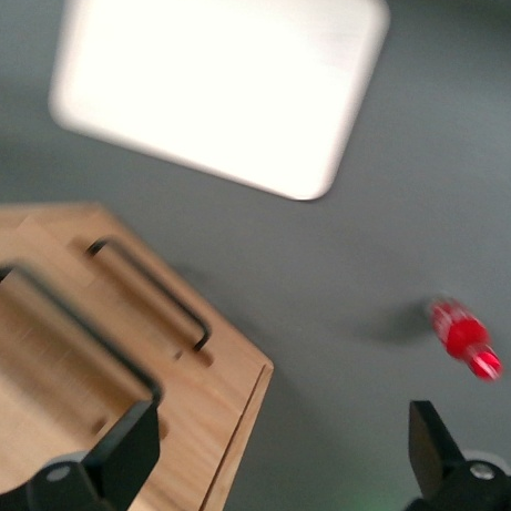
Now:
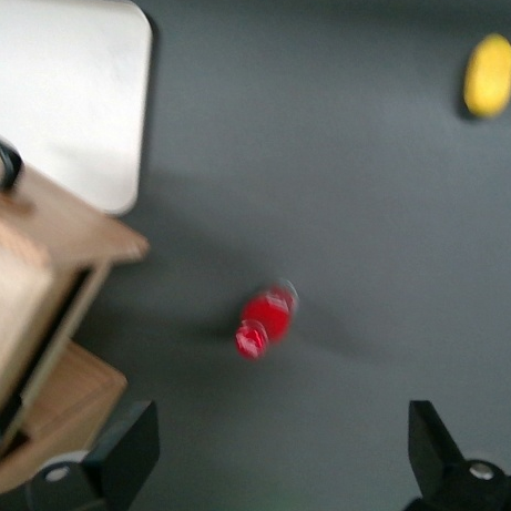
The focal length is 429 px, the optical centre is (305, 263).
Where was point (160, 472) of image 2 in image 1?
[282, 455]
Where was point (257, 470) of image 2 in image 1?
[378, 471]
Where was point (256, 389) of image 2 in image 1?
[400, 397]
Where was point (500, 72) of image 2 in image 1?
out of view
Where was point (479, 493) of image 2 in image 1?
on the gripper
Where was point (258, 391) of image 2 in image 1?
[402, 400]
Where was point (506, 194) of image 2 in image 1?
out of view
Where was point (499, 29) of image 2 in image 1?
out of view
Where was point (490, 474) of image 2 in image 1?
on the gripper
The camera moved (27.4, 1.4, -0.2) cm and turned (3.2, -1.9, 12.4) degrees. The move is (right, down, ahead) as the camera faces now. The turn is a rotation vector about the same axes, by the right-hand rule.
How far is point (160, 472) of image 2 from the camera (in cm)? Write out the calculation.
Match in image 1: (282, 455)
Lens distortion: small
With the camera's turn undone = (282, 455) rotated by (-3.2, 1.9, -12.4) degrees = (341, 483)
Shift in x = 341 - 160 = 181 px
Pixels from centre = 341 - 305 = 36 px
Depth = (focal length * move right - pixels from centre * move ahead) / shift = (429 * 27.4 - 36 * (-0.2)) / 181 = (11754.6 - (-7.2)) / 181 = 11761.8 / 181 = 65.0 cm
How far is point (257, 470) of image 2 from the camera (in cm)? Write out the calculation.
Match in image 1: (378, 471)
Lens distortion: small
With the camera's turn undone = (378, 471) rotated by (-3.2, 1.9, -12.4) degrees = (442, 480)
Shift in x = 442 - 257 = 185 px
Pixels from centre = 442 - 305 = 137 px
Depth = (focal length * move right - pixels from centre * move ahead) / shift = (429 * 27.4 - 137 * (-0.2)) / 185 = (11754.6 - (-27.4)) / 185 = 11782 / 185 = 63.7 cm
